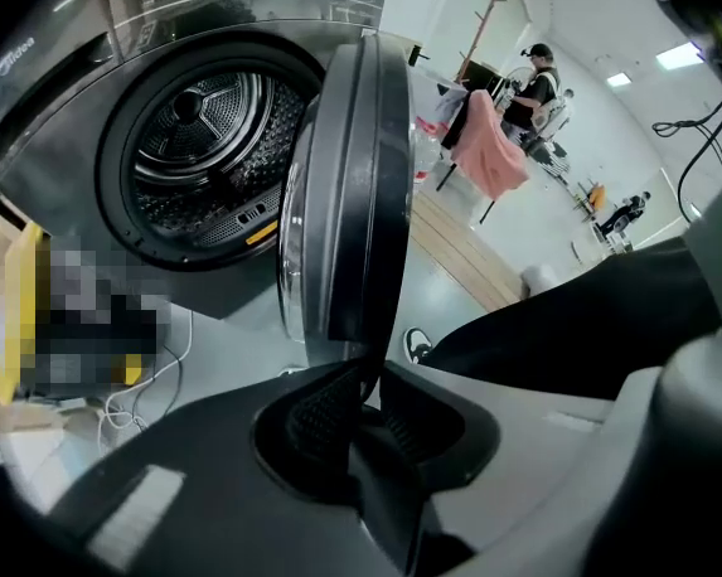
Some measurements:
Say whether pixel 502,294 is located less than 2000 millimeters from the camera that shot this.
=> yes
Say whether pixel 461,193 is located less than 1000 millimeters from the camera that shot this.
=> no
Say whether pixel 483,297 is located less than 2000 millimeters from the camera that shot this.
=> yes
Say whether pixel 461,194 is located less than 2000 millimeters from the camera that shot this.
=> yes
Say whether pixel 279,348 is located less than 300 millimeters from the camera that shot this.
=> no
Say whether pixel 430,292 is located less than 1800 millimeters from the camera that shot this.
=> yes
